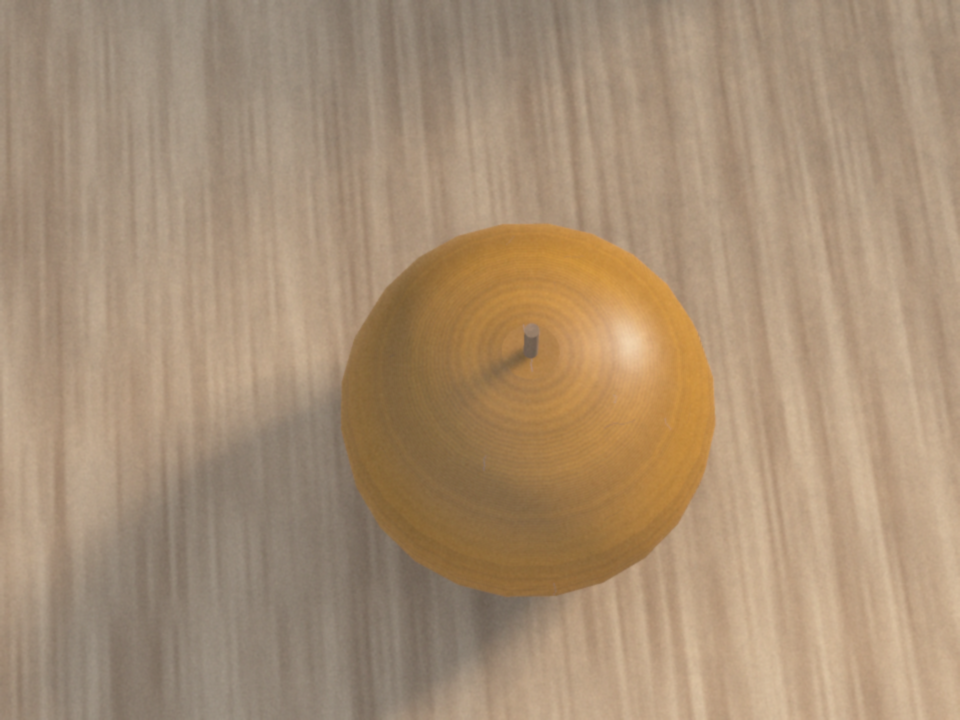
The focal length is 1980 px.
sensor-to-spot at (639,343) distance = 34cm
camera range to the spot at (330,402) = 40cm
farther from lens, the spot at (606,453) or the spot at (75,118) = the spot at (75,118)
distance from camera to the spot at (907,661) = 38cm
